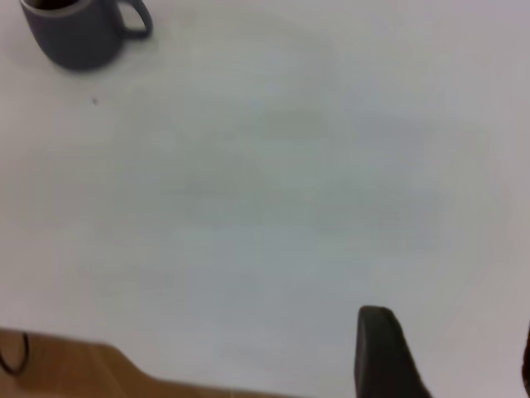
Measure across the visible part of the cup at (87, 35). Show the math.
Actual span ~ 12.6 cm
Opposite edges: (33, 35), (151, 35)
Span in the image = 151 - 33 = 118 px
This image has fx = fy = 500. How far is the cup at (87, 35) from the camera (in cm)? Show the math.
Distance = focal length * actual span / span in the image = 500 * 12.6 / 118 = 53.4 cm
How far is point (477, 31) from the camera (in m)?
0.59
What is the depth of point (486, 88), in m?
0.56
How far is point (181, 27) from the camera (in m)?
0.59
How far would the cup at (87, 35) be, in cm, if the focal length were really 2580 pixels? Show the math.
Distance = focal length * actual span / span in the image = 2580 * 12.6 / 118 = 275.5 cm
